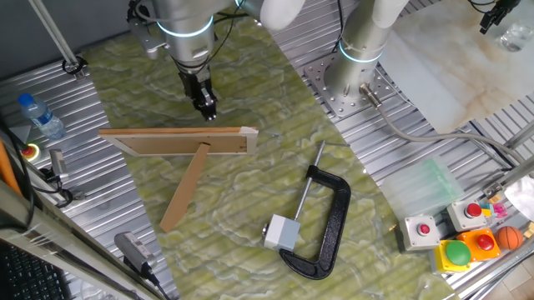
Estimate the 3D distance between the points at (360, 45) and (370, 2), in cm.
14.3
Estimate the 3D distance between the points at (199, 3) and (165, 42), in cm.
12.4
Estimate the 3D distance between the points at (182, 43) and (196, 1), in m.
0.10
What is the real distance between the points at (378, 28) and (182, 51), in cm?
52.5
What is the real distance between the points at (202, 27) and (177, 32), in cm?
4.4
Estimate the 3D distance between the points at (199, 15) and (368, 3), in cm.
45.9
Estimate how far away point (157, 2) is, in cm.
62.2
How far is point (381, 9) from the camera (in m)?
0.90
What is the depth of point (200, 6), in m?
0.64
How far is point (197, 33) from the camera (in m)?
0.69
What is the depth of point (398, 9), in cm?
93.5
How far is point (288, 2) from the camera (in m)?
0.62
